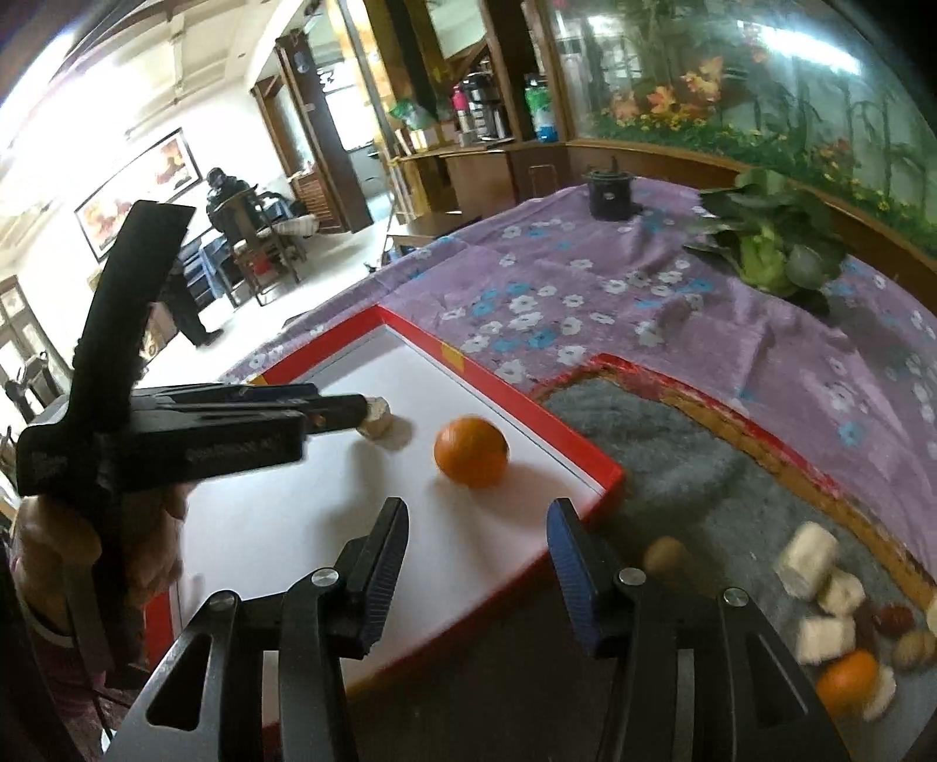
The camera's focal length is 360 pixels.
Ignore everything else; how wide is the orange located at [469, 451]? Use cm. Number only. 3.6
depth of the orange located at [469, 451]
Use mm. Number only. 165
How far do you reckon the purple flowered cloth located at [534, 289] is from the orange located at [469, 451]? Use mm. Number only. 206
